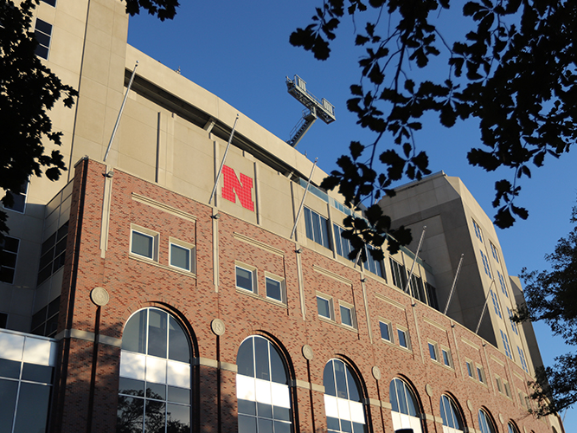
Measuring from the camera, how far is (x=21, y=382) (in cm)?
1902

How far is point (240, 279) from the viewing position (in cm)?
2799

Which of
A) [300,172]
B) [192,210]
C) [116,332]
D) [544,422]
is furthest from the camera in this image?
[544,422]

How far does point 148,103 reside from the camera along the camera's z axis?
34.0m

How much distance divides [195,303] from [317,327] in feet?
26.1

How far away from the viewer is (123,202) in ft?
79.9

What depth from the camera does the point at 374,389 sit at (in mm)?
32279

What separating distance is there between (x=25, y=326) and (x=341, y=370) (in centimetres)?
1558

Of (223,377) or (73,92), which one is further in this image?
(223,377)

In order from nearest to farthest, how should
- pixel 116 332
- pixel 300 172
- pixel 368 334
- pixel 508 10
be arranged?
pixel 508 10 < pixel 116 332 < pixel 368 334 < pixel 300 172

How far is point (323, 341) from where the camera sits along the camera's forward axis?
30.4m

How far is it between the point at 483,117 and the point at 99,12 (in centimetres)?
3123

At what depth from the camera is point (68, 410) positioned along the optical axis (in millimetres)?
19096

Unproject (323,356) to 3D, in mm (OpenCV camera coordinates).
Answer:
(1699, 6896, 29878)

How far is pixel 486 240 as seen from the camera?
66642mm

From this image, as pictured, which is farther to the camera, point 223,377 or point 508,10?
point 223,377

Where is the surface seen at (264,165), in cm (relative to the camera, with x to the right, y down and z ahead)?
(-151, -314, 3741)

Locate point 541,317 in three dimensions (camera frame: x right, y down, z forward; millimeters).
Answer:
(10274, 4092, 24993)

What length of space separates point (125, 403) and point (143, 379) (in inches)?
44.1

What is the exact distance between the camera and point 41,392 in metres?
19.4

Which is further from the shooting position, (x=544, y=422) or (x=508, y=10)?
(x=544, y=422)

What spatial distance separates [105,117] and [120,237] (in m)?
9.84

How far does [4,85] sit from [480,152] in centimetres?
956
